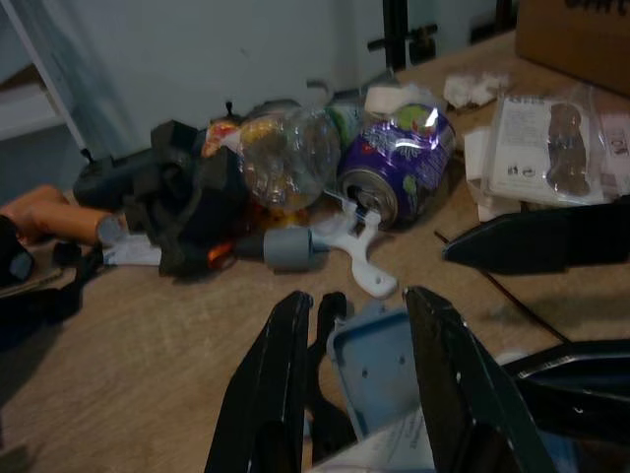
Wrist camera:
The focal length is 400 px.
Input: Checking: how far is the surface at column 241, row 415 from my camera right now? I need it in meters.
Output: 0.065 meters from the camera.
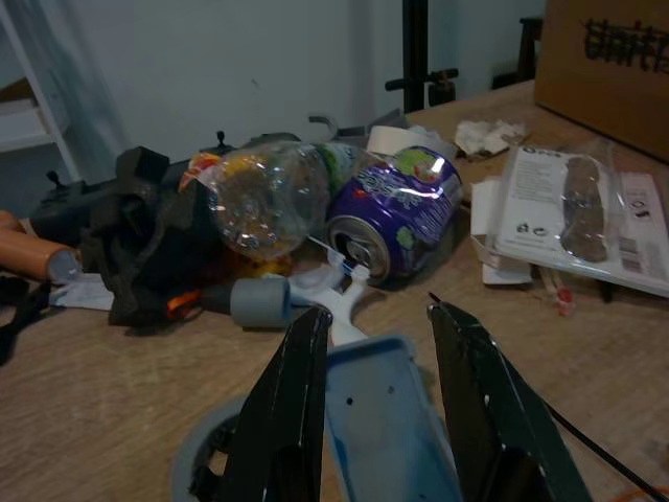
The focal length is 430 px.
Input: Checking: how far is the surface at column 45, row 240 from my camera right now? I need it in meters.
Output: 0.337 meters from the camera.
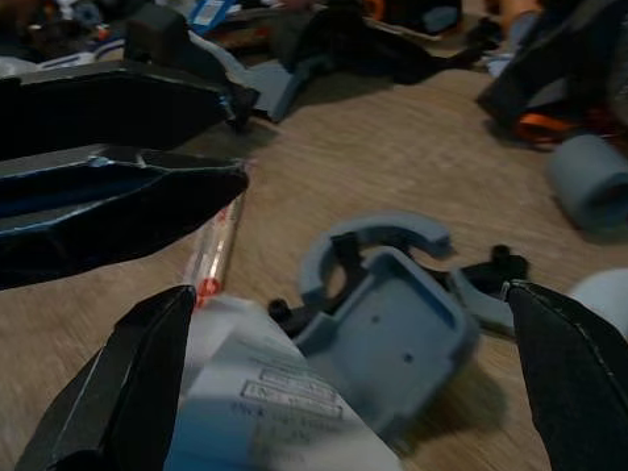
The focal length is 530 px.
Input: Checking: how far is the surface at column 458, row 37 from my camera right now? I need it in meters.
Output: 0.438 meters from the camera.
